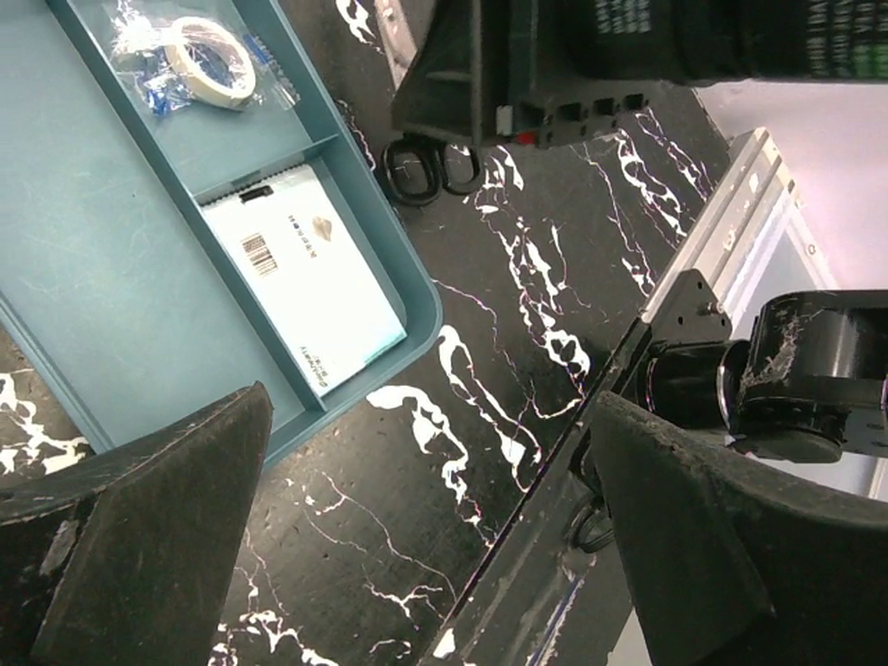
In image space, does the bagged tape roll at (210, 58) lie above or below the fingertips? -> The bagged tape roll at (210, 58) appears above the fingertips in the photo.
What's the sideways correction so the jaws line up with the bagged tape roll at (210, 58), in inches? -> Should be 3.7 inches to the left.
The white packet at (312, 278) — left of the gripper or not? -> Yes
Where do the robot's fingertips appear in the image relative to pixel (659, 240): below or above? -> The robot's fingertips appear below pixel (659, 240) in the image.
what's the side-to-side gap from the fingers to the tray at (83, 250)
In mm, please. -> That's 137 millimeters to the left.
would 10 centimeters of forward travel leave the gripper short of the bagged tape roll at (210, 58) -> Yes
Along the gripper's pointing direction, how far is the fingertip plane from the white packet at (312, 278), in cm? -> Close to 10.4 centimeters.
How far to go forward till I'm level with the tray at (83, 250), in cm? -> 8.0 centimeters forward.
